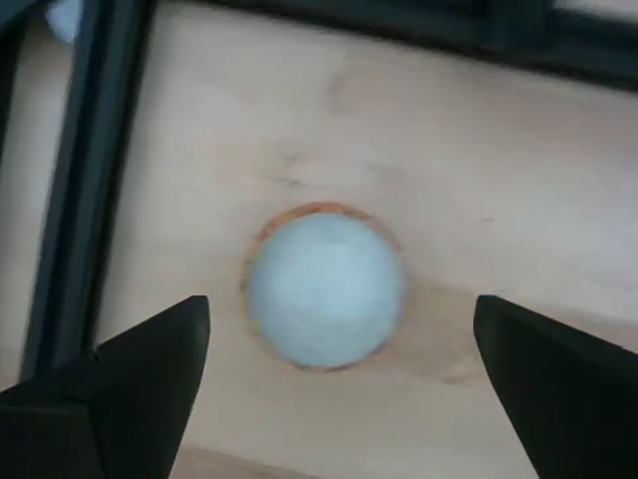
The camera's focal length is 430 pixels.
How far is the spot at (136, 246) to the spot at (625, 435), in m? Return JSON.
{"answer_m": 0.170}

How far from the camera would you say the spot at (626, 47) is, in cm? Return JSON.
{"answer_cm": 17.4}

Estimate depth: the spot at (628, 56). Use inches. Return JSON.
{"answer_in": 6.9}

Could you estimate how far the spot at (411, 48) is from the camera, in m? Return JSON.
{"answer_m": 0.181}

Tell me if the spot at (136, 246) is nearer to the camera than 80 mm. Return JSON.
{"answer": false}

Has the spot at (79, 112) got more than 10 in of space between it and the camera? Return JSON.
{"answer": false}

